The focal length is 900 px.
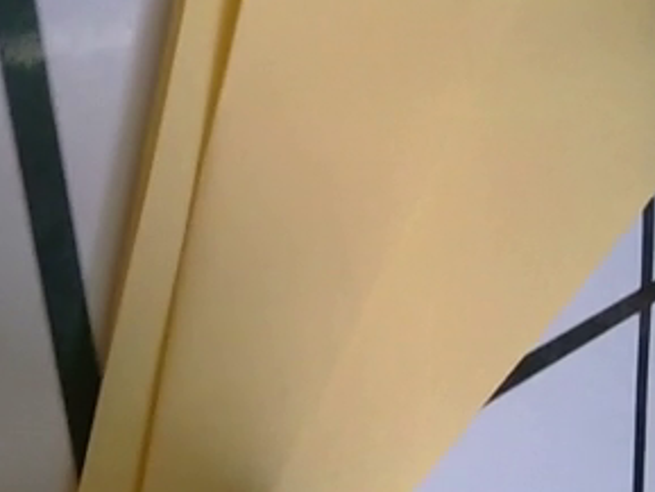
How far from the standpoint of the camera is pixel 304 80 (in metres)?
0.089

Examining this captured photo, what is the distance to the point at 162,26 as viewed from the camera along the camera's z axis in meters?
0.077

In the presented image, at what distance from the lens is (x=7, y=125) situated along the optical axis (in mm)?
68

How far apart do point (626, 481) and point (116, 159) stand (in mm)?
116

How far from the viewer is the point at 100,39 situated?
0.073 metres

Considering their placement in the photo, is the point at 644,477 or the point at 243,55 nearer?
the point at 243,55

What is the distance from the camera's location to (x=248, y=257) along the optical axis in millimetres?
87

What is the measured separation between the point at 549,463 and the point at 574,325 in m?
0.021

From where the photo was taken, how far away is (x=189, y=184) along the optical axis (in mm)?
81

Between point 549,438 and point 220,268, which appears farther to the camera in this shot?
point 549,438

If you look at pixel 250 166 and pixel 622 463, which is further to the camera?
pixel 622 463

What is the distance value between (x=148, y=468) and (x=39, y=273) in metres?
0.022

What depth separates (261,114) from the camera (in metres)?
0.086

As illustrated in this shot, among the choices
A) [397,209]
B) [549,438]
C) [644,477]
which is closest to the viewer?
[397,209]

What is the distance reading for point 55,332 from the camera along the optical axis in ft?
0.243

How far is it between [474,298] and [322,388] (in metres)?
0.027

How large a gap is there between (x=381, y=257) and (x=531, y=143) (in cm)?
3.0

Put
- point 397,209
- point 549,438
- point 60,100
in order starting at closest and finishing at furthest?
1. point 60,100
2. point 397,209
3. point 549,438

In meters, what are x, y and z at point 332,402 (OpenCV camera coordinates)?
(0.000, 0.017, 0.099)

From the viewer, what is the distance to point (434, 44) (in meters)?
0.101

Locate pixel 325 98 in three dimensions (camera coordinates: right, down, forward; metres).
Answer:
(0.000, -0.015, 0.091)

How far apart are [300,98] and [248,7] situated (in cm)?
1.1

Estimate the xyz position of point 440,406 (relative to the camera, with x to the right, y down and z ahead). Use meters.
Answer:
(0.014, 0.020, 0.114)
